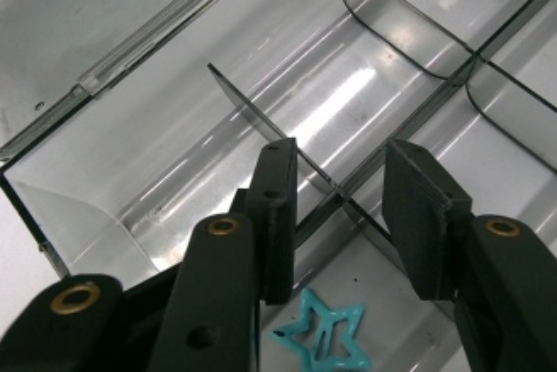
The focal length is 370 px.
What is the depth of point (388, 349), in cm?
11.2
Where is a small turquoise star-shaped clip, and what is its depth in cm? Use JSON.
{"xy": [311, 355], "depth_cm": 11.1}
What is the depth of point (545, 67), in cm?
13.5
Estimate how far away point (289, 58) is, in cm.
14.5
